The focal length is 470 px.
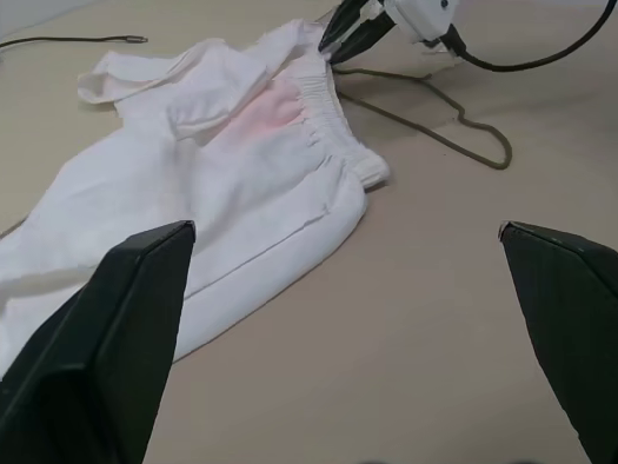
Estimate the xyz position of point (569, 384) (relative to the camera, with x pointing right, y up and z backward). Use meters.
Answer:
(0.045, -0.026, -0.080)

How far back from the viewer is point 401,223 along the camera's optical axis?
0.304 meters

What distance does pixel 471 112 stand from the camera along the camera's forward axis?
40.6 cm

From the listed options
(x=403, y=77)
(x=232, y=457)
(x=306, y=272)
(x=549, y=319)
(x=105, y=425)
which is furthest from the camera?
(x=403, y=77)

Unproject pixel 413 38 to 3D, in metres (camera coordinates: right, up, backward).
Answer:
(0.075, 0.139, -0.326)

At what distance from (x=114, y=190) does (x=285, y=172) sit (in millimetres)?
124

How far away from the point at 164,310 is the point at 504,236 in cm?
7.5

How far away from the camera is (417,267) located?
27.3 cm

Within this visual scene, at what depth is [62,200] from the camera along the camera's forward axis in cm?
33.0

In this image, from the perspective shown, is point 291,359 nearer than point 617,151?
Yes

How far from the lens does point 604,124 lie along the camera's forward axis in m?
0.383

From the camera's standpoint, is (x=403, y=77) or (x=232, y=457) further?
(x=403, y=77)

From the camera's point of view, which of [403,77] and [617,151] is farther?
[403,77]

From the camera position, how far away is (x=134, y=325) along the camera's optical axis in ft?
0.227

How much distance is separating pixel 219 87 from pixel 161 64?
108 millimetres

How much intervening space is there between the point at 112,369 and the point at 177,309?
0.092 feet

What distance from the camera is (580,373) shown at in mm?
76

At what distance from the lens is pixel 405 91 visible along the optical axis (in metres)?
0.444

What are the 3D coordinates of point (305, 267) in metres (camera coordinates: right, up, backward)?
(-0.002, -0.021, -0.277)

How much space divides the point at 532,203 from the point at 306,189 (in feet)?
0.505

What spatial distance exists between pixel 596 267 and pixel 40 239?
319mm

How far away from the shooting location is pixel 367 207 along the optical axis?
0.319 metres

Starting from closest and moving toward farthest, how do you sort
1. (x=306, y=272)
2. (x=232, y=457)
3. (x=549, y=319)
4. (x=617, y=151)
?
1. (x=549, y=319)
2. (x=232, y=457)
3. (x=306, y=272)
4. (x=617, y=151)
